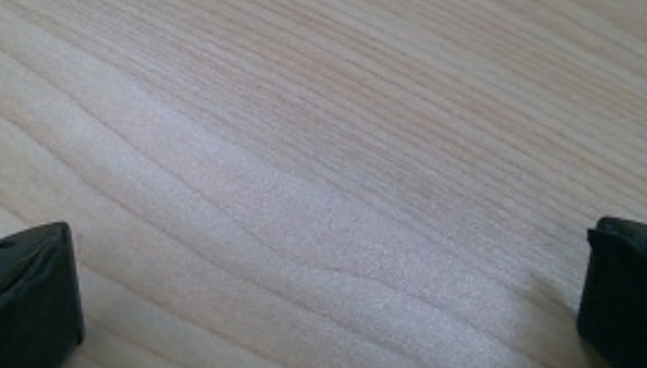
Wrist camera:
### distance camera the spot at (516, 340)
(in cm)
around 10.0 cm

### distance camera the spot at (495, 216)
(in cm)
around 11.2 cm

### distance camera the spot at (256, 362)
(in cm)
around 9.4 cm

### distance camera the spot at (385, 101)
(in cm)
around 12.3 cm

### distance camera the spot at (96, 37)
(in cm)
around 12.7 cm

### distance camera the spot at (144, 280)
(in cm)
around 9.9 cm

